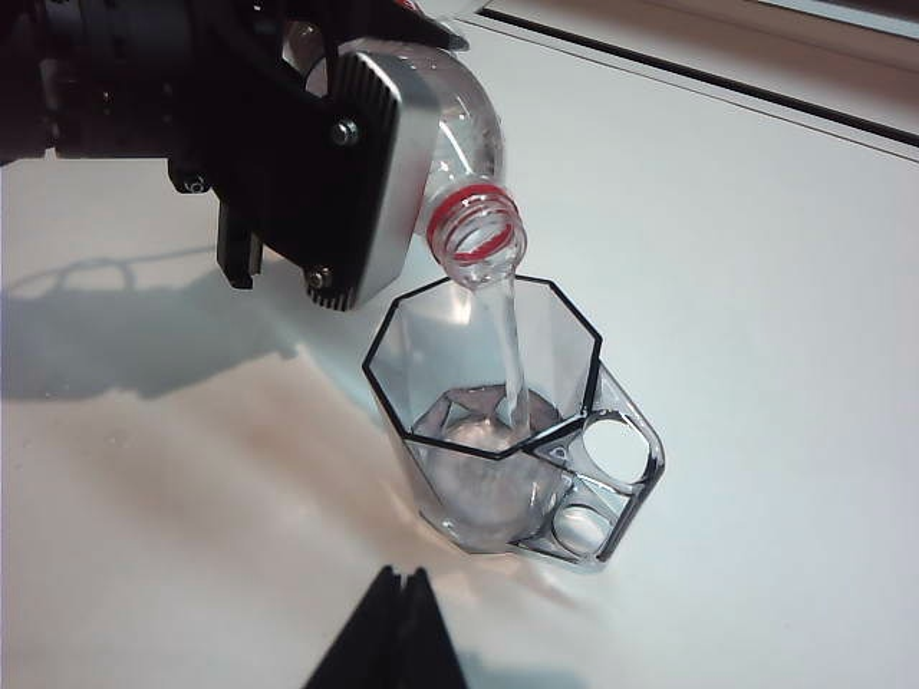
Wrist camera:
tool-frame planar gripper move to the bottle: 0.7 centimeters right, 0.3 centimeters up
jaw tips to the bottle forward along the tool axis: 13.9 centimeters
